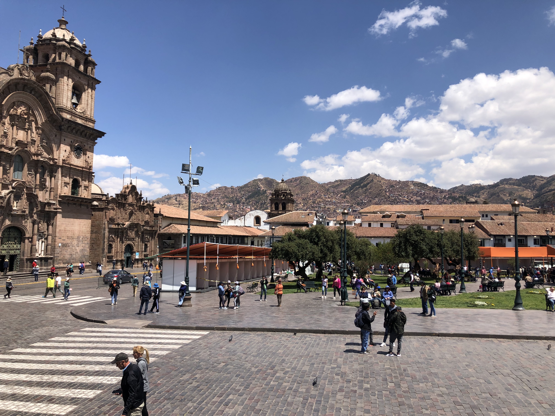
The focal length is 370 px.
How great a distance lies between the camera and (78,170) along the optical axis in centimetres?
4512

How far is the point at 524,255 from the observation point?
39906 mm

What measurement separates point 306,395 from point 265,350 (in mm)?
3648

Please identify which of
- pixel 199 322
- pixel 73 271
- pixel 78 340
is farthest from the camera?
pixel 73 271

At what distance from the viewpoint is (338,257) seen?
32312 millimetres

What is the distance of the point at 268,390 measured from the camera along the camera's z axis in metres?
7.76

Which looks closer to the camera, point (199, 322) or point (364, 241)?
point (199, 322)

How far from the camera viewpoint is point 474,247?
42.7 meters

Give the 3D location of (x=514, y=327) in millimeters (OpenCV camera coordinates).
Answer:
(8952, 4493, 13891)

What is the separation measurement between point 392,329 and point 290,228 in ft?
168

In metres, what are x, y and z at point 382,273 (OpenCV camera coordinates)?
(13.37, 8.30, 47.00)

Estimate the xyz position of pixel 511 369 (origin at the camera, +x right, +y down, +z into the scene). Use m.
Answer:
(5.79, 3.98, 9.11)

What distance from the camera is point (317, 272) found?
35.4 m

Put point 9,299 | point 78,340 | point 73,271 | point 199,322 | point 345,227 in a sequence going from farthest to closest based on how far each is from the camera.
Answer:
point 73,271, point 345,227, point 9,299, point 199,322, point 78,340

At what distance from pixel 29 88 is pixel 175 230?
29248 mm

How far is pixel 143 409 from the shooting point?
17.1 ft

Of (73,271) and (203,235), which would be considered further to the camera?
(203,235)

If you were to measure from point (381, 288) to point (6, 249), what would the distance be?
115 ft

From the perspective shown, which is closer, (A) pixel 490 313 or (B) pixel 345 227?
(A) pixel 490 313

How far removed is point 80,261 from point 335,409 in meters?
46.0

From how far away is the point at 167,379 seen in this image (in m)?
8.44

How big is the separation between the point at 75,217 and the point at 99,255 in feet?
18.3

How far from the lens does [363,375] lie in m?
8.66
